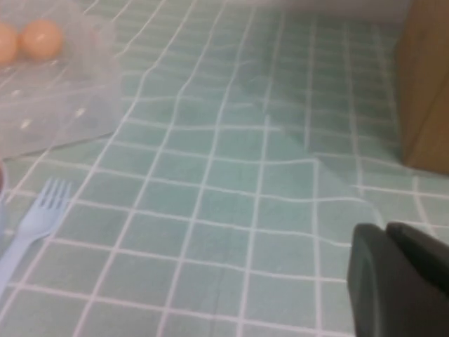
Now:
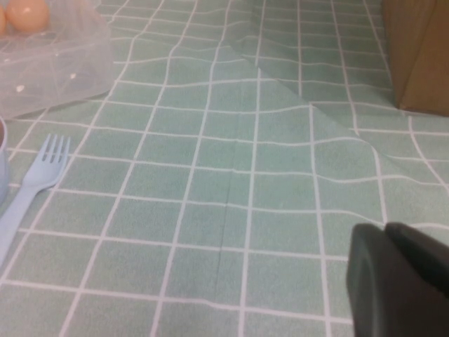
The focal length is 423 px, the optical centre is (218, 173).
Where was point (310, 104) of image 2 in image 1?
[315, 157]
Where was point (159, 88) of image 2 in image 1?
[165, 130]
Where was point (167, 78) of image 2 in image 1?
[174, 119]
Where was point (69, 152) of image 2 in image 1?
[69, 197]
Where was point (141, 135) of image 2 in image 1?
[143, 181]
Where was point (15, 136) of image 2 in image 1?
[15, 176]
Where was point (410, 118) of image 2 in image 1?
[416, 177]
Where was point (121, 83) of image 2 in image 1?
[127, 123]
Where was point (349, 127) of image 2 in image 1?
[354, 184]
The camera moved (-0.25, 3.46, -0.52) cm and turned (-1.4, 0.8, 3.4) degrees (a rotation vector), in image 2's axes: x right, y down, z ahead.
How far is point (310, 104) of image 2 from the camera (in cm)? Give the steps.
Match in image 1: (315, 157)
Lens distortion: small
With the camera's turn undone = (315, 157) rotated by (1.4, -0.8, -3.4) degrees = (308, 141)
Disparity in y = 141 - 104 = 37 px
Pixels from centre = 141 - 173 = -32 px
Depth = (focal length * move down - pixels from centre * move ahead) / disparity = (423 * 3.46 - (-32) * (-0.52)) / 37 = (1463.58 - 16.64) / 37 = 1446.94 / 37 = 39.1 cm
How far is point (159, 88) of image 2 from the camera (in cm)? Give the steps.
Match in image 1: (165, 130)
Lens distortion: small
With the camera's turn undone = (165, 130) rotated by (1.4, -0.8, -3.4) degrees = (156, 123)
Disparity in y = 123 - 88 = 35 px
Pixels from centre = 123 - 173 = -50 px
Depth = (focal length * move down - pixels from centre * move ahead) / disparity = (423 * 3.46 - (-50) * (-0.52)) / 35 = (1463.58 - 26) / 35 = 1437.58 / 35 = 41.1 cm
